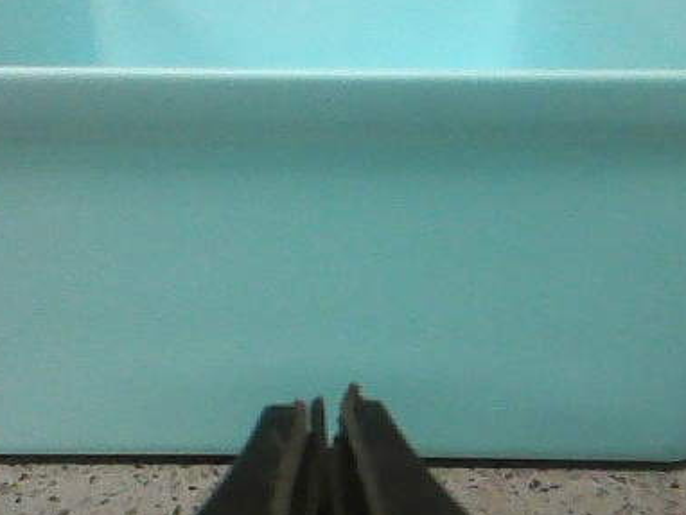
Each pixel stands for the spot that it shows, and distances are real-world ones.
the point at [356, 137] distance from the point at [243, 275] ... 4.0 centimetres.
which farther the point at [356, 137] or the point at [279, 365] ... The point at [279, 365].
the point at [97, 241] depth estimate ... 18.4 centimetres.
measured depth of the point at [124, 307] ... 19.3 centimetres.
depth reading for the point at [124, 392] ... 20.6 centimetres.
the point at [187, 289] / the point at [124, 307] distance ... 1.5 centimetres.
